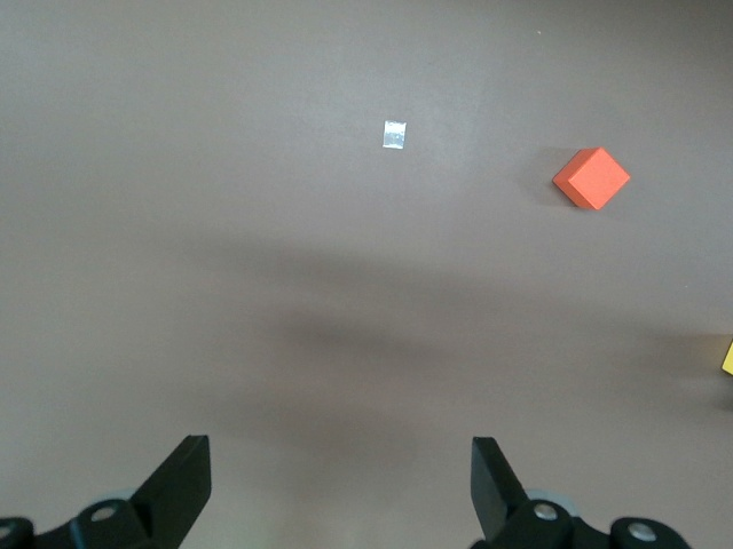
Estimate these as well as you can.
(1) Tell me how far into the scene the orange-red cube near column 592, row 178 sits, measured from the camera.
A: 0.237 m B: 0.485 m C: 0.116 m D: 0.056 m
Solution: B
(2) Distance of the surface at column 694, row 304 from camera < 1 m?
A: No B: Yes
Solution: B
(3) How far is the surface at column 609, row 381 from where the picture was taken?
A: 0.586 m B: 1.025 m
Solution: A
